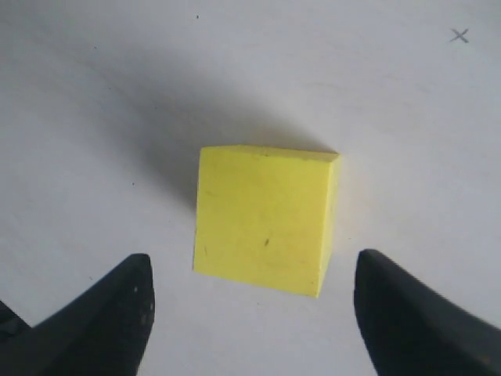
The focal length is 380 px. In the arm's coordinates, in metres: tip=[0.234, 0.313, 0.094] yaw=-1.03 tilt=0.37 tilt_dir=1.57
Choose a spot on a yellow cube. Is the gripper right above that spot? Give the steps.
Yellow cube: at (267, 203)
Going straight down, the gripper lands at: (287, 231)
Offset right in the image ≈ -0.009 m
Offset up in the image ≈ 0.011 m
Image right, in the arm's axes = (cos(yaw), sin(yaw)) = (cos(-1.03), sin(-1.03)) = (0.515, -0.857)
Image up, in the arm's axes = (-sin(yaw), cos(yaw)) = (0.857, 0.515)
Move = offset right × image right + offset up × image up = -0.009 × (0.515, -0.857) + 0.011 × (0.857, 0.515) = (0.005, 0.013) m
New position = tip + move = (0.234, 0.313) + (0.005, 0.013) = (0.239, 0.326) m
Distance to move = √(0.005² + 0.013²) = 0.014 m
Lined up (within 0.02 m)? 0.014 < 0.02, so yes
